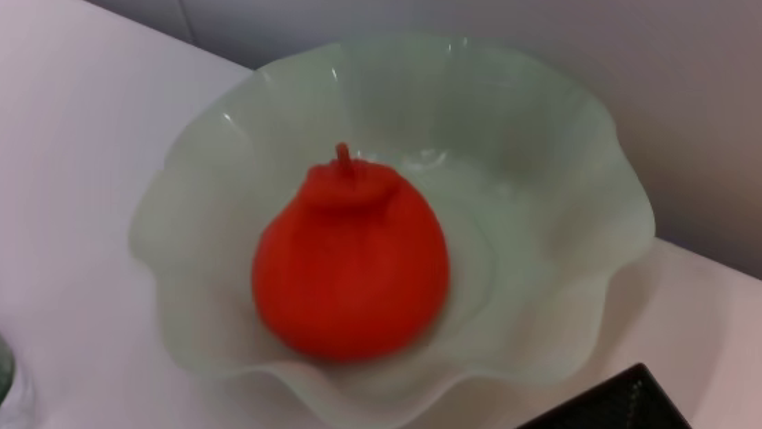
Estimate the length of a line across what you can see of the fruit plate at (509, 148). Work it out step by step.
Actual size ≈ 20.6 cm
Edges: (157, 297), (626, 159)
Size in pixels = √((626 - 157)² + (297 - 159)²) = 489 px
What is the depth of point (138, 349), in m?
0.381
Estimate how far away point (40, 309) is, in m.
0.400
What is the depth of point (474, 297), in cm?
38.1
